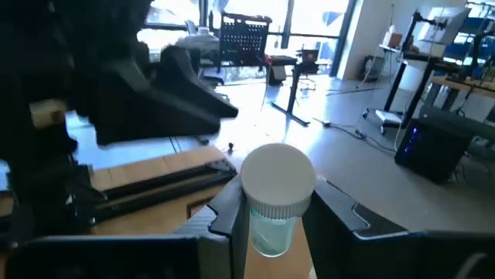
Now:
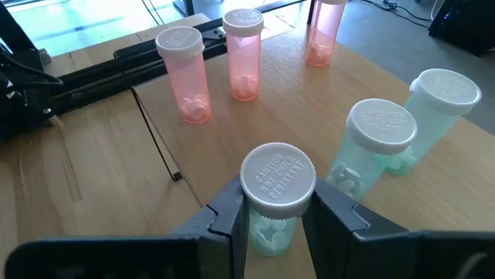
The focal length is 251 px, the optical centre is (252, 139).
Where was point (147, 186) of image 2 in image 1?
out of view
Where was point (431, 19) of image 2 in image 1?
[395, 150]
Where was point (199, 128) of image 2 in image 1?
hidden
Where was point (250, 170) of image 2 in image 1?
moved
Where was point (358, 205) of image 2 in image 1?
on the gripper
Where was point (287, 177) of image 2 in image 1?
moved
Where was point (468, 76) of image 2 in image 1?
[433, 202]
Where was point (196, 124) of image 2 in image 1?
hidden
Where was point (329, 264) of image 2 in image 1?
on the gripper
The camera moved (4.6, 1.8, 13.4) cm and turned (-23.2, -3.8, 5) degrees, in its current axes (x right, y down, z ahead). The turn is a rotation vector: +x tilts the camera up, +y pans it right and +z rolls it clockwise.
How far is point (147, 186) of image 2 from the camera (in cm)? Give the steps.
Match in image 1: out of view, so can't triangulate
Depth ≈ 31.4 cm
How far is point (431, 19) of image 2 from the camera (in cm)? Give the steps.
Match in image 1: (395, 150)
Lens distortion: small
Without the rotation = (395, 150) rotated by (23.2, 3.8, -5) degrees = (427, 27)
Parallax in y = 27 - 19 = 8 px, too small to triangulate
Depth ≈ 233.5 cm
